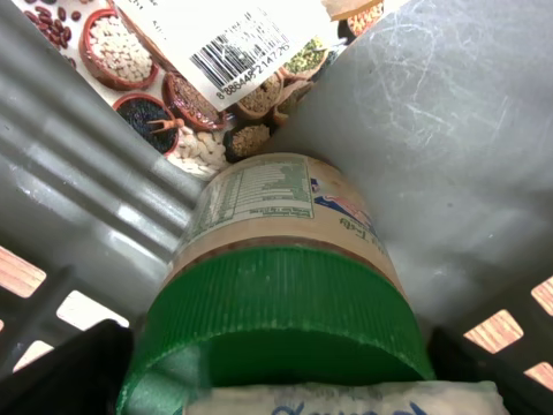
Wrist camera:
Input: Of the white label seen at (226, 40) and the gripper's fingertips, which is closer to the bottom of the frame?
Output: The gripper's fingertips are nearer the bottom of the frame than the white label seen at (226, 40).
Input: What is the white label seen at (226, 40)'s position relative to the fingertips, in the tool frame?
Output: Go 1.1 cm to the left, 6.9 cm up and 3.0 cm forward.
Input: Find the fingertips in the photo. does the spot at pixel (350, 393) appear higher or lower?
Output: The spot at pixel (350, 393) is lower in the photo.
